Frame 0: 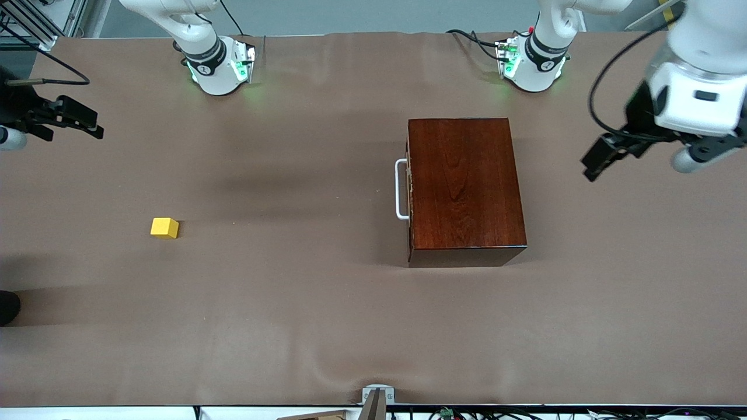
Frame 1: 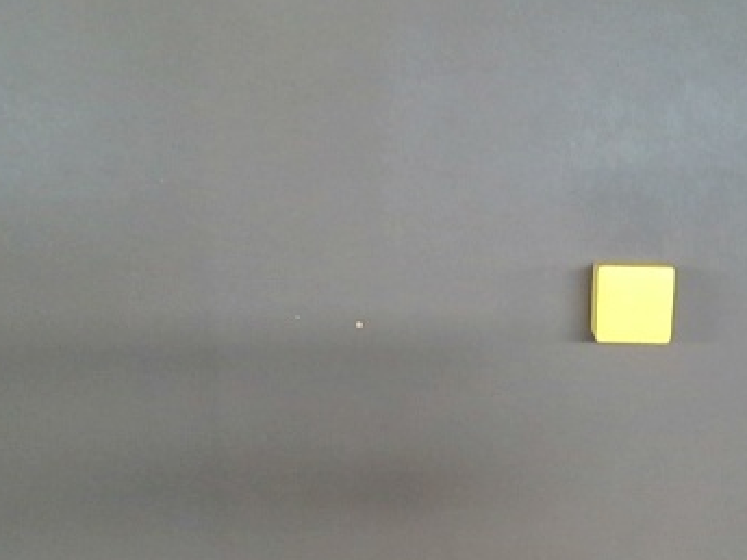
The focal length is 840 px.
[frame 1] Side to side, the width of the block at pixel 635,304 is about 2.2 inches.
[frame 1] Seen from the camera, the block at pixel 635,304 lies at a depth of 21.6 inches.
